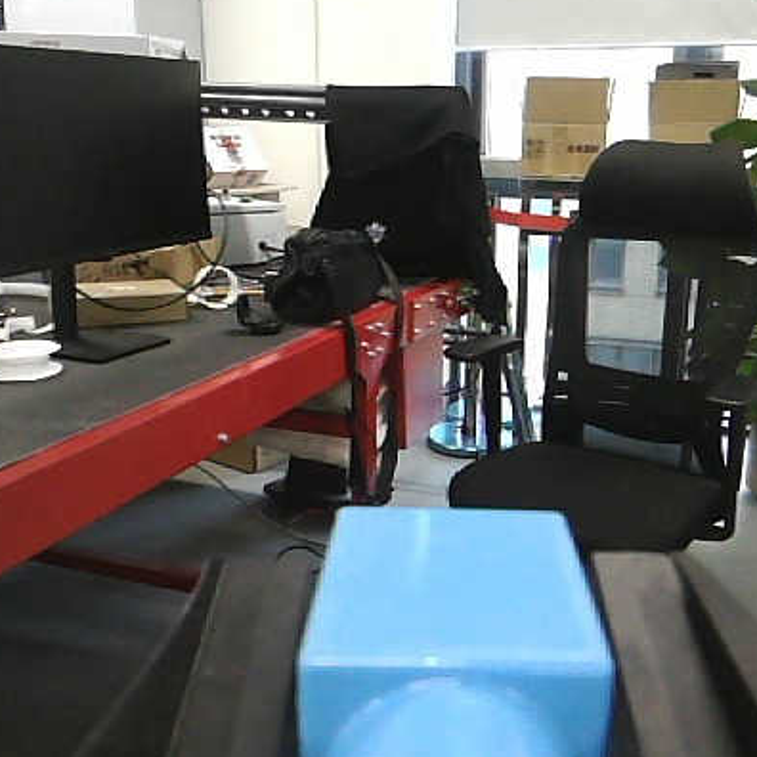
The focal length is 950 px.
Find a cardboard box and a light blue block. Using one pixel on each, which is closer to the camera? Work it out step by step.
Cardboard box: pixel (566, 111), depth ≈ 279.0 cm
Light blue block: pixel (455, 671), depth ≈ 8.4 cm
Compare the depths: 8.4 < 279.0
Answer: light blue block
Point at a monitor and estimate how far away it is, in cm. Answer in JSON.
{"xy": [77, 165], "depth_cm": 148.3}
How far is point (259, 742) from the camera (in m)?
0.078
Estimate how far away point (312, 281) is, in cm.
176.1
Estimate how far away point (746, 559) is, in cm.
245.3
